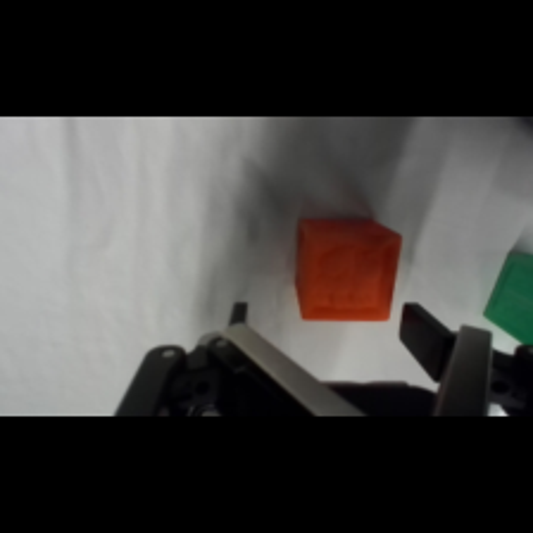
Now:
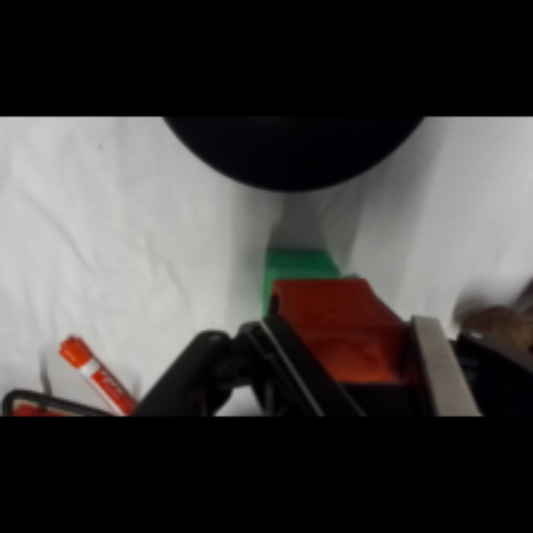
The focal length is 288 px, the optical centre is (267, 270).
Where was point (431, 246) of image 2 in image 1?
out of view
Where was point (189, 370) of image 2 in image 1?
on the gripper
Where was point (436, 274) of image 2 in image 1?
out of view
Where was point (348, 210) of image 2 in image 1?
out of view
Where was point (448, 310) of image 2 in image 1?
out of view
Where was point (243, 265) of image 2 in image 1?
[475, 268]
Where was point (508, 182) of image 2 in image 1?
out of view
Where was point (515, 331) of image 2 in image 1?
out of view
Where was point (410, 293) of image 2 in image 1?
out of view
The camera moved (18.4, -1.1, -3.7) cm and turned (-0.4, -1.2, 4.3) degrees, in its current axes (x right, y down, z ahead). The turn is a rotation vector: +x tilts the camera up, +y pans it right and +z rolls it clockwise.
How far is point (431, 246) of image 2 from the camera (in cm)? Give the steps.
In image 1: out of view, so can't triangulate
Depth ≈ 24.6 cm
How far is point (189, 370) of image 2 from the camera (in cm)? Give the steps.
In image 1: it moves with the camera, so can't triangulate
Depth ≈ 9.1 cm
